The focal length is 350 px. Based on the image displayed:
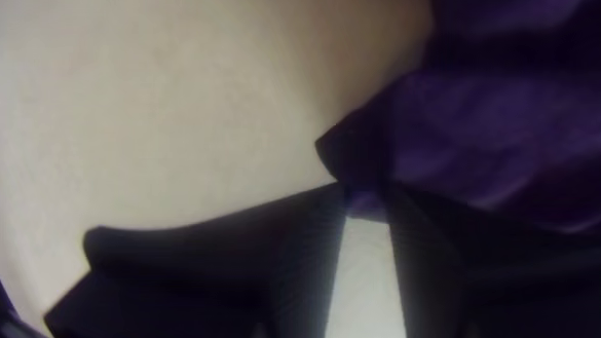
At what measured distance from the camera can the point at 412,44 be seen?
0.139 metres

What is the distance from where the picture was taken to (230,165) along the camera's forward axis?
6.15 inches

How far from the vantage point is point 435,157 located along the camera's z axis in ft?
0.344

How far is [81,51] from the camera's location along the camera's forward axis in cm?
16.4

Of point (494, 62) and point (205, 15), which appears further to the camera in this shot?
point (205, 15)

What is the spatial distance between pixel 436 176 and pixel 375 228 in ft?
0.164

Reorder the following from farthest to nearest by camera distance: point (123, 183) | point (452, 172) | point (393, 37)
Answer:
point (123, 183) → point (393, 37) → point (452, 172)

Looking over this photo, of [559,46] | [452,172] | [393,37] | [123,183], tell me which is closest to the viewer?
[559,46]

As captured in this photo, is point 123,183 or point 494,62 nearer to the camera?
point 494,62

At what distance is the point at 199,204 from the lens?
0.526ft

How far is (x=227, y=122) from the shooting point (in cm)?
15.4

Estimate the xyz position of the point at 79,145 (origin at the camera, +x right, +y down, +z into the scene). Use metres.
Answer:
(-0.124, -0.006, 0.169)

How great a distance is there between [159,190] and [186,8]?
8.8cm

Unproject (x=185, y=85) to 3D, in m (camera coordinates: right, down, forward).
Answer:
(-0.055, -0.036, 0.156)

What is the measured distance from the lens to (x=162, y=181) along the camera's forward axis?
0.532 feet

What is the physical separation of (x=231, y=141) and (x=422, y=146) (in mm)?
85

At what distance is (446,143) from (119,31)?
0.542ft

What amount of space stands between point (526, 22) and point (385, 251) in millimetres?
109

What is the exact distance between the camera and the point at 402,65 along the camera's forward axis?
14.1 cm

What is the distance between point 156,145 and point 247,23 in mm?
72

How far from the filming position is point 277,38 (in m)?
0.147

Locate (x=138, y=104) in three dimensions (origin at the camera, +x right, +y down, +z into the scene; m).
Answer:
(-0.082, -0.028, 0.161)

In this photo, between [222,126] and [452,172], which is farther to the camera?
[222,126]
